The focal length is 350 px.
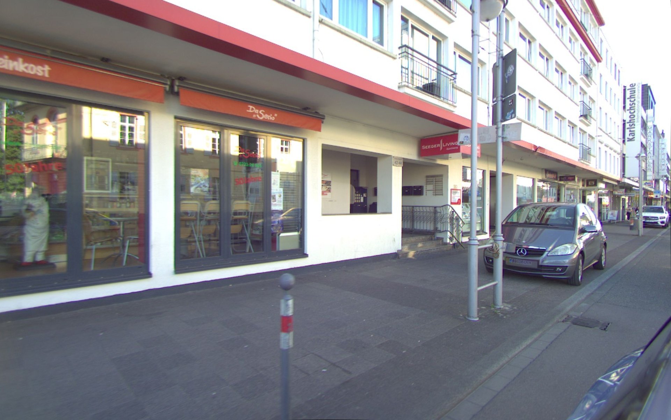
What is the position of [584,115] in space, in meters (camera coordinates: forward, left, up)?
(23.65, -17.26, 5.91)

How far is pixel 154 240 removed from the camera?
5.24 meters

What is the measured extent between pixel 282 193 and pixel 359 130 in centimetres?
262

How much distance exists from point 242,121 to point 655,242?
17.6m

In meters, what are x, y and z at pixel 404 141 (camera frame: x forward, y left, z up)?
(9.57, -2.01, 1.71)

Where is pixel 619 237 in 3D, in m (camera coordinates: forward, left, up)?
(15.83, -13.15, -1.40)

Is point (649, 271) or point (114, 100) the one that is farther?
point (649, 271)

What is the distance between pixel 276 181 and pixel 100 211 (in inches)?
131

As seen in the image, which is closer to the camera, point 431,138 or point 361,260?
point 361,260

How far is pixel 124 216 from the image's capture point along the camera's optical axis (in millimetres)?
5633

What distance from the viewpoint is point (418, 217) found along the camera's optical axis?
12.1m

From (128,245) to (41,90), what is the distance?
238cm

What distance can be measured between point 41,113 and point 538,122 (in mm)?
20141

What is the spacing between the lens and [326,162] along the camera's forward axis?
407 inches

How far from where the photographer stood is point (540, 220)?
732 cm

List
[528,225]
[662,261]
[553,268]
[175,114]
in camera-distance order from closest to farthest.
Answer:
[175,114] < [553,268] < [528,225] < [662,261]

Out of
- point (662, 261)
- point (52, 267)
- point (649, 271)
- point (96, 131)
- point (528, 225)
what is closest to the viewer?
point (52, 267)

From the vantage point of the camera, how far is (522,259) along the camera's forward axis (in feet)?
22.3

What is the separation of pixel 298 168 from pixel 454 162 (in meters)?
6.46

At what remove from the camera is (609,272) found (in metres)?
7.71

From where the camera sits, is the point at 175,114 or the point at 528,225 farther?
the point at 528,225

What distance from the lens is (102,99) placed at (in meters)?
4.76

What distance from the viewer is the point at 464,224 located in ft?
39.8
